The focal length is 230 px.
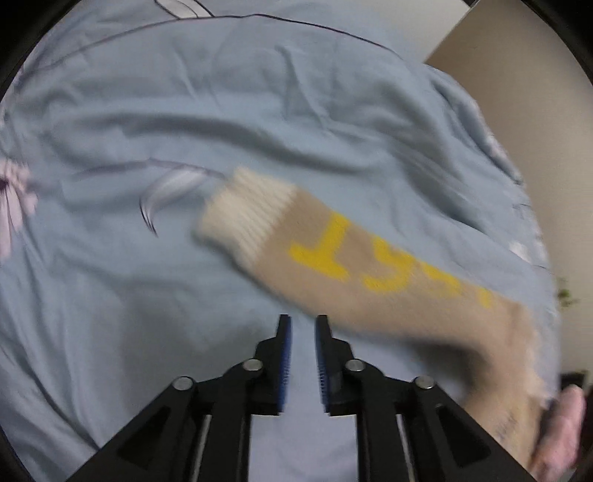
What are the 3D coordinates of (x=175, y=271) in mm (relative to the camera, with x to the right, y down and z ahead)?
(-102, 10, 169)

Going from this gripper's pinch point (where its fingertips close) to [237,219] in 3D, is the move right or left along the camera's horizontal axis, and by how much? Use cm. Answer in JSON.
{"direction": "left", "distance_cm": 5.0}

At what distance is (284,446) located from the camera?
0.147 metres

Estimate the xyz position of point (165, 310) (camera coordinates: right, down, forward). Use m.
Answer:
(-0.108, 0.041, 0.158)

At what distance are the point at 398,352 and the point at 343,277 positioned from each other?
0.103 metres

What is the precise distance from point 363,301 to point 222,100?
21.6cm

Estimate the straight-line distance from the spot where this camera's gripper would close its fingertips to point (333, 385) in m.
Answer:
0.058

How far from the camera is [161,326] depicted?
6.01 inches

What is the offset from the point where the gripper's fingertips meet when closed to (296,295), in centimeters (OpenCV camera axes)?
(-0.2, -0.7, 4.5)

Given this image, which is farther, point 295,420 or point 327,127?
point 327,127

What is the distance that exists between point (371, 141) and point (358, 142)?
0.053 feet

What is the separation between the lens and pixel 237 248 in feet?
0.573

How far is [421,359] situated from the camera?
0.201 metres

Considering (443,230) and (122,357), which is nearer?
(122,357)

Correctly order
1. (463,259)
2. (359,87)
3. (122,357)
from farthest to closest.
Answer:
(463,259), (359,87), (122,357)

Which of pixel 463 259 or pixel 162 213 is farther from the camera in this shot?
pixel 463 259

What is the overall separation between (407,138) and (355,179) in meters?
0.080

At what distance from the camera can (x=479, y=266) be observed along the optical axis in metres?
0.263

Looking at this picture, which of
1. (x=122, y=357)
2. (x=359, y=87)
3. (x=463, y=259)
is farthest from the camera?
(x=463, y=259)

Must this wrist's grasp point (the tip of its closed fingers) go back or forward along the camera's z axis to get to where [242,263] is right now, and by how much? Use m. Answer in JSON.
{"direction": "forward", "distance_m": 0.044}

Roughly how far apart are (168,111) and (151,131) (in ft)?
0.078

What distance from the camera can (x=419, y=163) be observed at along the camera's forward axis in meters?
0.230

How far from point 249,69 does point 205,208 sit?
0.133 meters

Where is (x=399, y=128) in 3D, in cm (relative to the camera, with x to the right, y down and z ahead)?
(10.9, -14.2, 20.0)

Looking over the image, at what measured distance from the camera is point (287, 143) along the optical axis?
0.194 metres

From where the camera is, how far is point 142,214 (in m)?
0.164

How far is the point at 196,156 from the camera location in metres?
0.176
